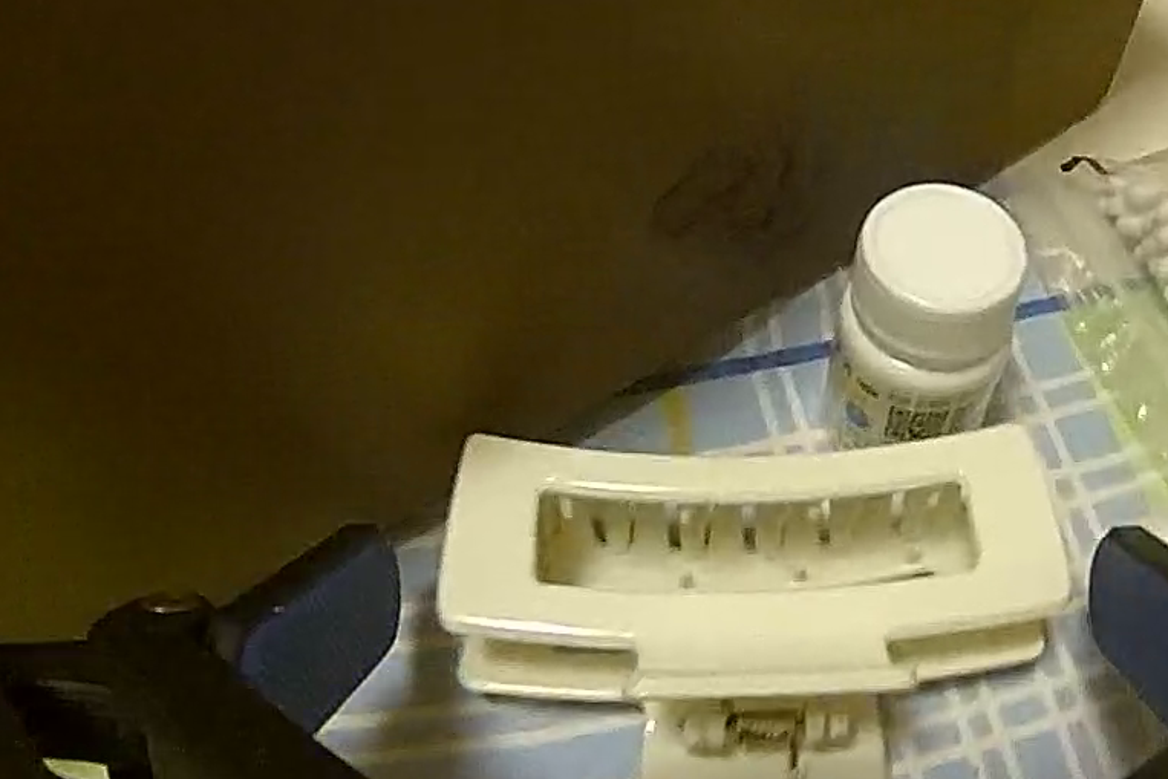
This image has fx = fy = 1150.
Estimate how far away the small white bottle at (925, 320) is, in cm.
16.6
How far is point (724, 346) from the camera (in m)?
0.201
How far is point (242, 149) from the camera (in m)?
0.102
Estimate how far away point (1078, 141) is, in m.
0.234
